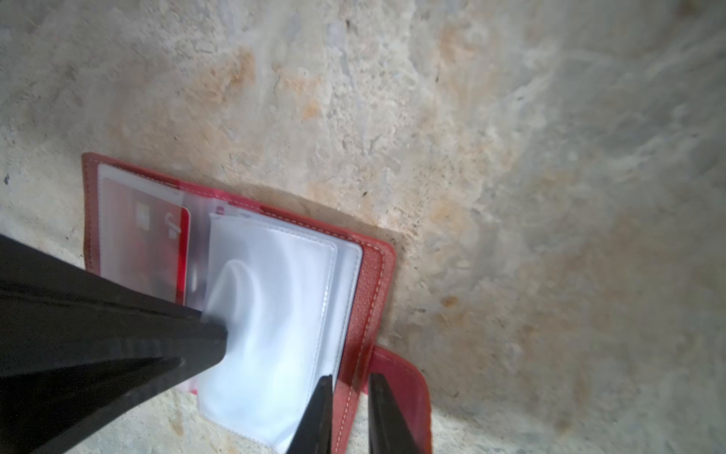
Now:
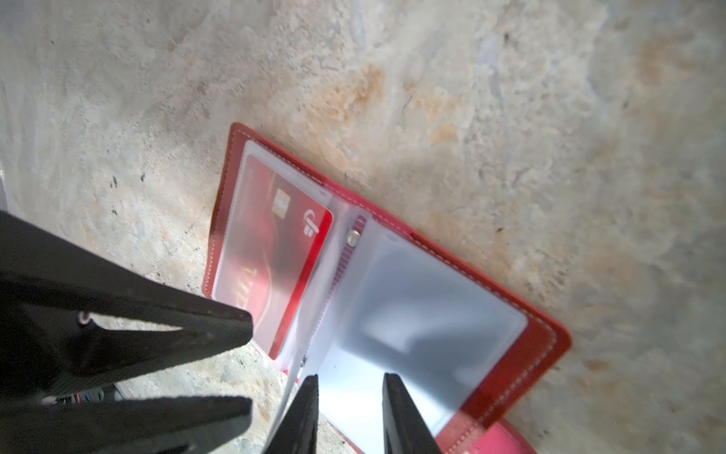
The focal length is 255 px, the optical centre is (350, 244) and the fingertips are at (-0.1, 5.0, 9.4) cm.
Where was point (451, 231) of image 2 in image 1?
[328, 200]
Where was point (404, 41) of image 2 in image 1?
[267, 26]
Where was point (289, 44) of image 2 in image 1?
[161, 27]
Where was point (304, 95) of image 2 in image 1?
[182, 78]
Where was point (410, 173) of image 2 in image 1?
[287, 149]
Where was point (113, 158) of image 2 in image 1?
out of view
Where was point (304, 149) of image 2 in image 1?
[187, 133]
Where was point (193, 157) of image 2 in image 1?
[68, 151]
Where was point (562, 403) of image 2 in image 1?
[430, 341]
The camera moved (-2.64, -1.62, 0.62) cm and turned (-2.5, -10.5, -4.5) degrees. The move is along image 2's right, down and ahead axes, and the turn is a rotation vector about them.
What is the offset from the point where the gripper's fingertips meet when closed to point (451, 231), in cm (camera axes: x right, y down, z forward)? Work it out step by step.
Same point in image 1: (328, 200)
Lens distortion: small
With the camera's turn undone = (328, 200) rotated by (2.5, 10.5, 4.5) degrees = (379, 189)
Parallax in x = 379 - 451 = -72 px
Pixels from centre = 379 - 350 = 29 px
Depth = (focal length × move right - pixels from centre × move ahead) / parallax = (255 × (-2.64) - 29 × 0.62) / (-72) = (-673.2 - 17.98) / (-72) = -691.18 / (-72) = 9.6 cm
Right of the camera = (x - centre x) × depth / focal length = (451 - 350) × 9.6 / 255 = 3.8 cm
Down from the camera = (y - centre y) × depth / focal length = (231 - 244) × 9.6 / 255 = -0.5 cm
Offset = (right, down, depth) - fingertips = (3.8, -0.5, 9.6) - (-0.1, 5.0, 9.4) = (3.9, -5.5, 0.2) cm
Between the fingers? no
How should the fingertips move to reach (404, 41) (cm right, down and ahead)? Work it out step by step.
Same point in image 1: (267, 26)
Lens distortion: small
With the camera's turn undone = (267, 26) rotated by (2.5, 10.5, 4.5) degrees = (332, 10)
Parallax in x = 332 - 404 = -72 px
Pixels from centre = 332 - 350 = -18 px
Depth = (focal length × move right - pixels from centre × move ahead) / parallax = (255 × (-2.64) - (-18) × 0.62) / (-72) = (-673.2 - (-11.16)) / (-72) = -662.04 / (-72) = 9.2 cm
Right of the camera ≈ 2.0 cm
Down from the camera ≈ -6.9 cm
Offset = (right, down, depth) - fingertips = (2.0, -6.9, 9.2) - (-0.1, 5.0, 9.4) = (2.1, -11.9, -0.2) cm
Between the fingers? no
